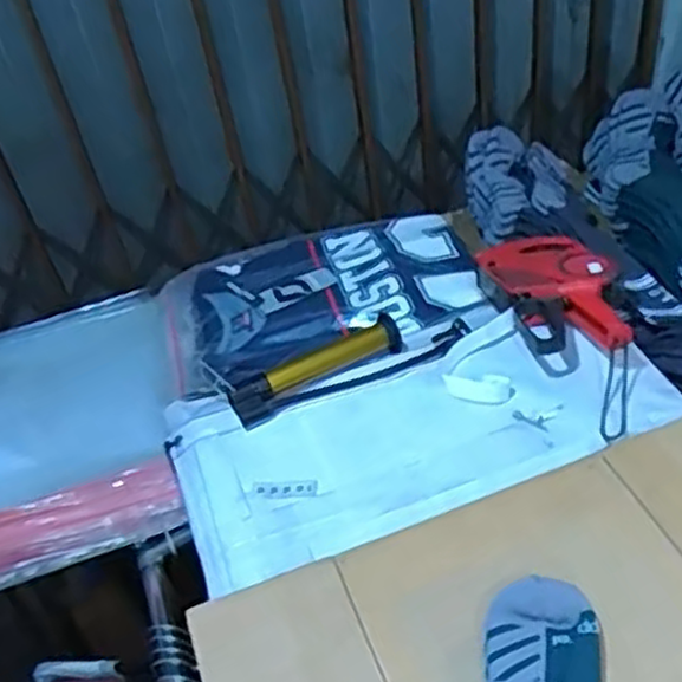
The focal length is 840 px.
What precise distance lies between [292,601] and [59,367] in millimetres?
607

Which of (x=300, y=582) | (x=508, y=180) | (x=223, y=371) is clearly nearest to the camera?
(x=300, y=582)

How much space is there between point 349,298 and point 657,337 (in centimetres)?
35.8

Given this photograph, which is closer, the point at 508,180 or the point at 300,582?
the point at 300,582

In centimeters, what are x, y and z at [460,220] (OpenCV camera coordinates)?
(17.6, -17.4, 123.3)

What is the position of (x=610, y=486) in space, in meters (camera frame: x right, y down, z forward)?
(0.234, 0.127, 0.714)

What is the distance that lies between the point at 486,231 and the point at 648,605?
592 millimetres

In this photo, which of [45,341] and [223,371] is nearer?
[223,371]

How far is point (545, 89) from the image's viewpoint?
2.134 metres

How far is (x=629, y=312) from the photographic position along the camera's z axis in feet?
3.065

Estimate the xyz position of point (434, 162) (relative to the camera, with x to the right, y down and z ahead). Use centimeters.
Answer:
(23.9, -44.7, 214.9)

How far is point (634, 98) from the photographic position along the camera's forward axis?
1157mm

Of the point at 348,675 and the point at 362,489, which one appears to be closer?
the point at 348,675

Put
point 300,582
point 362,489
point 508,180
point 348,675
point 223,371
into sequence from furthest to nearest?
point 508,180 → point 223,371 → point 362,489 → point 300,582 → point 348,675

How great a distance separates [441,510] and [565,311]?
27.4cm

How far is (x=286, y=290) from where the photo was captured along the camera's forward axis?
1.046 metres

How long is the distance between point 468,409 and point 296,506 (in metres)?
0.194

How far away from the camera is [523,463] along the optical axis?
0.757 metres

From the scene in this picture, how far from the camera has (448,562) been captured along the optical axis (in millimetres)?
687

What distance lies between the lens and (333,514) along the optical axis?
74.6 cm

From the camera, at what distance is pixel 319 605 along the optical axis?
671mm

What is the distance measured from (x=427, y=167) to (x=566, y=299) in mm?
1338

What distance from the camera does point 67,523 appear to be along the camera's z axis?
868 mm
